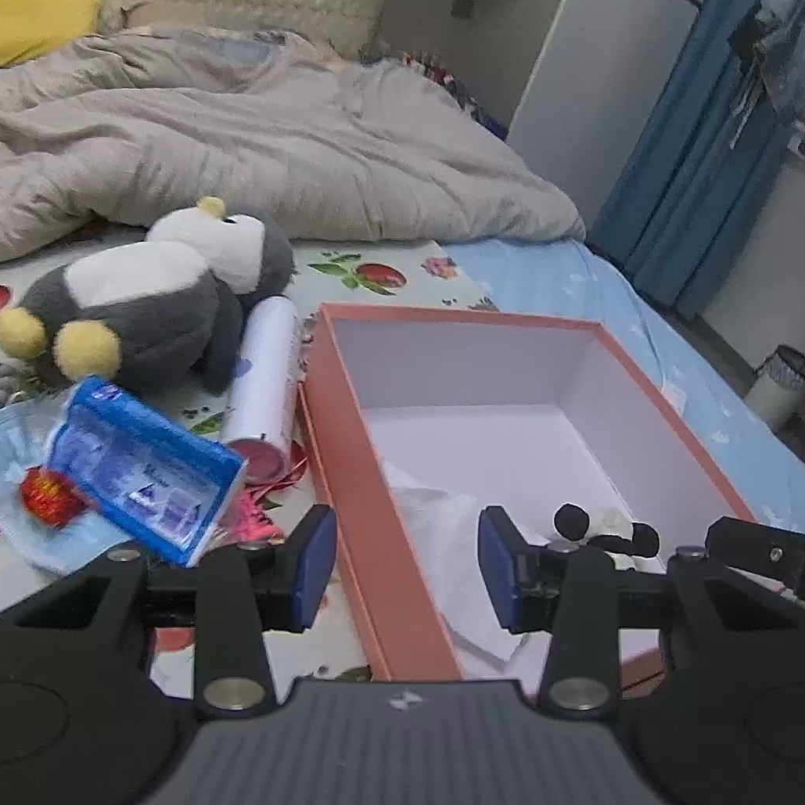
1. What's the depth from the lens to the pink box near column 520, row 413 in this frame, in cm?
63.6 cm
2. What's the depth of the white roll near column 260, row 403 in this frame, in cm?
46.3 cm
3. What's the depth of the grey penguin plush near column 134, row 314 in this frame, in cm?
41.7 cm
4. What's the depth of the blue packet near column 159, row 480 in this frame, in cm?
39.6 cm
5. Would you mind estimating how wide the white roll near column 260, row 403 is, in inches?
2.1 in
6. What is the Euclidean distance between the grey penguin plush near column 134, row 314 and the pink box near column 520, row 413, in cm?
40.9 cm
